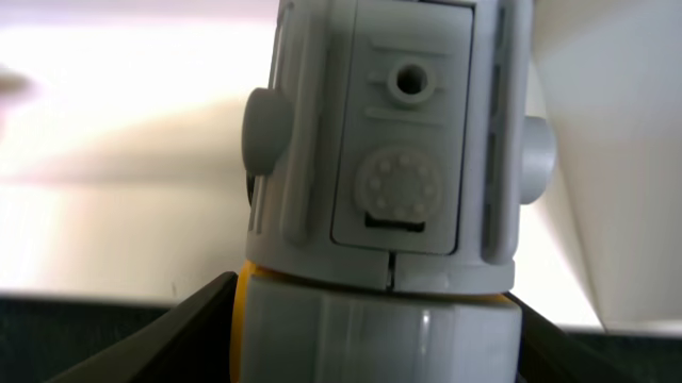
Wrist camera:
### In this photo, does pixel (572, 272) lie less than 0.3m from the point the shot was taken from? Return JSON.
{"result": true}

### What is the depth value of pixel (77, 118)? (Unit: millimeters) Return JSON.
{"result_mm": 157}

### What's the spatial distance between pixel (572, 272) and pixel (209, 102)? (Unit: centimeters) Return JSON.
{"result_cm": 17.0}

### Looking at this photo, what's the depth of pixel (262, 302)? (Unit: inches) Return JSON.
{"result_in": 2.4}

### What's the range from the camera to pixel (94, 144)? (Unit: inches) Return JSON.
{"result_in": 6.0}

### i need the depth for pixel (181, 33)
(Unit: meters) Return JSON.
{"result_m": 0.180}

